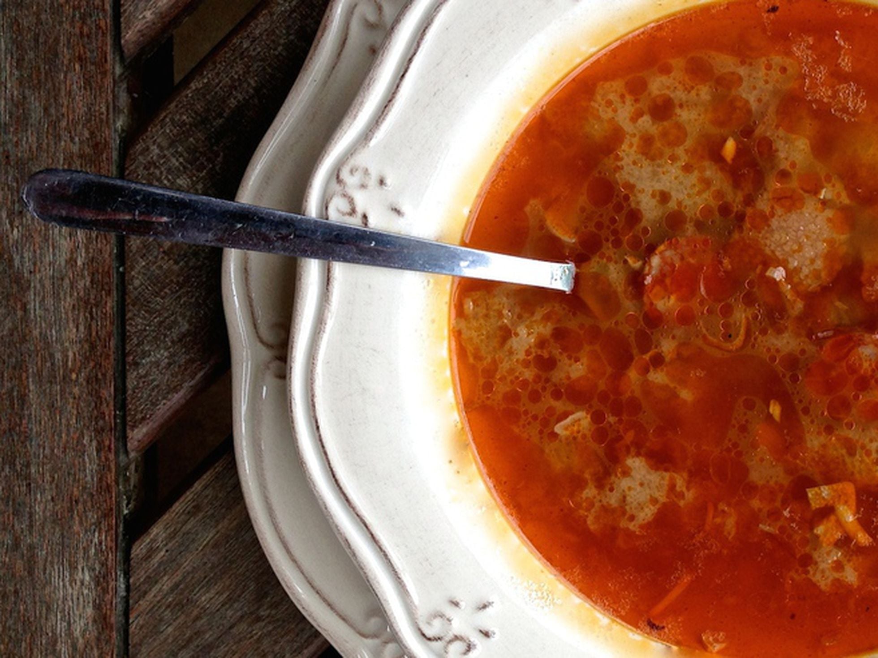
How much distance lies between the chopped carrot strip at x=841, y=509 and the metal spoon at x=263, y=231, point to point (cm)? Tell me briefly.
They're about 16.0 cm apart.
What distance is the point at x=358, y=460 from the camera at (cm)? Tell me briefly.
About 30.7 cm from the camera.
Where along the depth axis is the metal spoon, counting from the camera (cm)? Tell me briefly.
It's roughly 28.7 cm from the lens.
